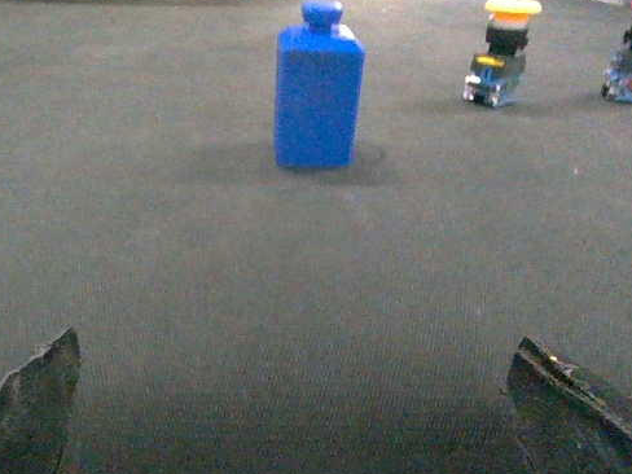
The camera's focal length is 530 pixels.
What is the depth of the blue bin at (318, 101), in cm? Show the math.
Actual size ~ 9.4 cm
Endpoints: (316, 167), (323, 1)
Size in pixels = sqrt((323 - 316)**2 + (167 - 1)**2) = 166 px
Distance from the camera = focal length * actual size / size in pixels = 530 * 9.4 / 166 = 30.0 cm
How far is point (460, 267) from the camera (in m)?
0.237
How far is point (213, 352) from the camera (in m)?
0.197
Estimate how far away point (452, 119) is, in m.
0.401
